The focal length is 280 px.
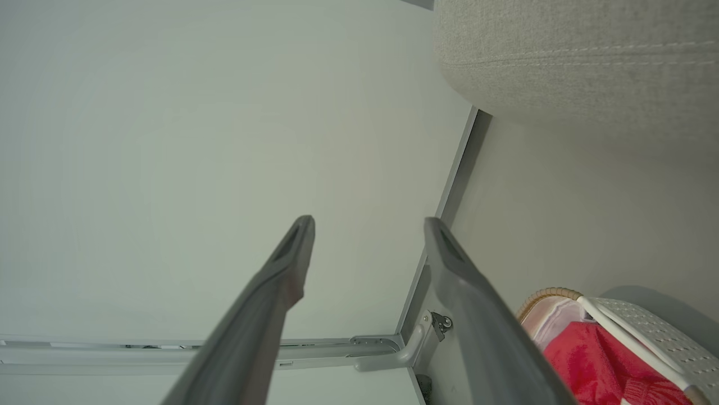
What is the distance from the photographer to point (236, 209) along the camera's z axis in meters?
0.68

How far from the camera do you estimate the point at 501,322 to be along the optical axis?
64mm

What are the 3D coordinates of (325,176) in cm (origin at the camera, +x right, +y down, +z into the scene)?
(-8.2, -6.1, 68.3)

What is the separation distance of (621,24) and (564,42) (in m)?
0.04

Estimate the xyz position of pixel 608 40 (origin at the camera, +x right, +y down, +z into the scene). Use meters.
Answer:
(0.137, -0.088, 0.142)

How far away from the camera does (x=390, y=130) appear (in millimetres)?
662

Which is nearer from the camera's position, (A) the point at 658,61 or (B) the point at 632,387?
(A) the point at 658,61

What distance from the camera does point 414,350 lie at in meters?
0.81

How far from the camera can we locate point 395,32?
576 millimetres

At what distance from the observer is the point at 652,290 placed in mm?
356

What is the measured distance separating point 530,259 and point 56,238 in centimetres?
106.0

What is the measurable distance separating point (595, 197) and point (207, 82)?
2.464ft

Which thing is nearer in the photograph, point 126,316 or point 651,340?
point 651,340

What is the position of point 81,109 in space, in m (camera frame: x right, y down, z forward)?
(-0.552, -0.184, 0.521)

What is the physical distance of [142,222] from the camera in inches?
25.12

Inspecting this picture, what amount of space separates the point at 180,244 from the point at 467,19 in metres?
0.75

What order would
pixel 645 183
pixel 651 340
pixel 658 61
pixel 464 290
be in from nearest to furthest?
1. pixel 464 290
2. pixel 658 61
3. pixel 651 340
4. pixel 645 183

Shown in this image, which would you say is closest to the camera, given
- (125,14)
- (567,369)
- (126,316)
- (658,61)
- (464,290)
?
(464,290)

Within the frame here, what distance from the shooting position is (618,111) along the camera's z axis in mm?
167

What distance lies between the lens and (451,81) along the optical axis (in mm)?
347

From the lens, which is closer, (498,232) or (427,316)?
(498,232)

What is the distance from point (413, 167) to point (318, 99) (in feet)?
0.96

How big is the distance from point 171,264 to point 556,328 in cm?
83.0
